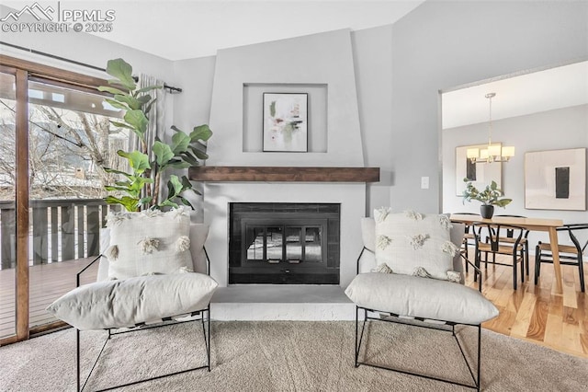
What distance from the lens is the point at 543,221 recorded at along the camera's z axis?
141 inches

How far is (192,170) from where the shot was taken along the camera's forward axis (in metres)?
2.74

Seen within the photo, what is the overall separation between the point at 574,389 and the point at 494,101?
12.7 feet

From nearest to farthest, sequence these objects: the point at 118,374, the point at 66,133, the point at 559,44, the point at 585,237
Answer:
the point at 118,374
the point at 559,44
the point at 66,133
the point at 585,237

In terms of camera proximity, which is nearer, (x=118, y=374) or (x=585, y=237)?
(x=118, y=374)

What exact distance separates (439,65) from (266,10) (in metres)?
1.67

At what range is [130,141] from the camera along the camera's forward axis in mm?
2717

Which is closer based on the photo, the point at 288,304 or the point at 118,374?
the point at 118,374

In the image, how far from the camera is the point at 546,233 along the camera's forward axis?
4695 mm

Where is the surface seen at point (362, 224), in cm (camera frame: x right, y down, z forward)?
(56, 24, 235)

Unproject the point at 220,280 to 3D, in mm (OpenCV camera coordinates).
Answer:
(-731, 842, 2883)

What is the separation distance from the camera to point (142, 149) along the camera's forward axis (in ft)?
9.02

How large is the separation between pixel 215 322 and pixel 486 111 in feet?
16.5

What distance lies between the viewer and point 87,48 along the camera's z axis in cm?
248

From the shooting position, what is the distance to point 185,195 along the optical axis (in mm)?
3020

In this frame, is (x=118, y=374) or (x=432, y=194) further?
(x=432, y=194)

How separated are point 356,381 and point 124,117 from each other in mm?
2576

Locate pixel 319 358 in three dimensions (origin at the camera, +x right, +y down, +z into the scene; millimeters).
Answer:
(166, 1067, 1895)

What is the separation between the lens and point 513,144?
16.6ft

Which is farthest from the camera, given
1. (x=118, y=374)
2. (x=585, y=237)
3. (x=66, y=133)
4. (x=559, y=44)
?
(x=585, y=237)

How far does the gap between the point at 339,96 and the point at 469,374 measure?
2.46 meters

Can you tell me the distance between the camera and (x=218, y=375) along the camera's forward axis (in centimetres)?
171

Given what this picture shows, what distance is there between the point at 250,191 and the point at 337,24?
6.09 feet
